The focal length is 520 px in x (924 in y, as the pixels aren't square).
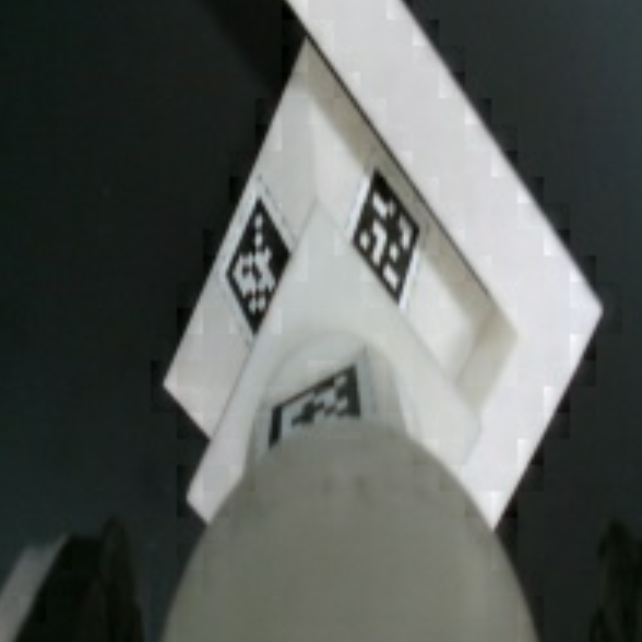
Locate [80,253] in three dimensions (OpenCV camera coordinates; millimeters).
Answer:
(-88, -14, 192)

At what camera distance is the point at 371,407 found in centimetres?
10.9

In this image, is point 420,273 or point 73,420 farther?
point 73,420

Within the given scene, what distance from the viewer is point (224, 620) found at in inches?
2.61

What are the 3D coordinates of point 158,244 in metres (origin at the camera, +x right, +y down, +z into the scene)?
(-0.059, -0.016, 0.192)

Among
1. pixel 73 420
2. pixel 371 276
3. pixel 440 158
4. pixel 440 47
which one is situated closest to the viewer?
pixel 371 276

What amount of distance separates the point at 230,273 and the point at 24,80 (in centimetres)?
8.0

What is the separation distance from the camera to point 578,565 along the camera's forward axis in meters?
0.216

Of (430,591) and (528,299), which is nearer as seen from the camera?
(430,591)

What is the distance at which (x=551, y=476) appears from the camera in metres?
0.209

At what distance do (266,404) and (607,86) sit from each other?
143 mm

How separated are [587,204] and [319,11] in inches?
4.39

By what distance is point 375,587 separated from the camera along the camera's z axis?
0.062 meters

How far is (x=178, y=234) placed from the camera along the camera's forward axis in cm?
19.2

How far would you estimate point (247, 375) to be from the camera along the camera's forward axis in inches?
5.35

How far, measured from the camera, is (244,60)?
0.182 m

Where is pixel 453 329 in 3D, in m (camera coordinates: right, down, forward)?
(0.049, 0.002, 0.187)

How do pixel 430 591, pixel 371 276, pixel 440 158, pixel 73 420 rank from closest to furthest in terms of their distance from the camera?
pixel 430 591 → pixel 371 276 → pixel 440 158 → pixel 73 420

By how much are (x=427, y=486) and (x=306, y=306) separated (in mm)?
65

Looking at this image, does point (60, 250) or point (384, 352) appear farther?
point (60, 250)

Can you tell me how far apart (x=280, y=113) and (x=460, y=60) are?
65mm

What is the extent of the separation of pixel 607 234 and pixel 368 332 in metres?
0.116

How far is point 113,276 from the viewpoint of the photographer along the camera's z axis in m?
0.194
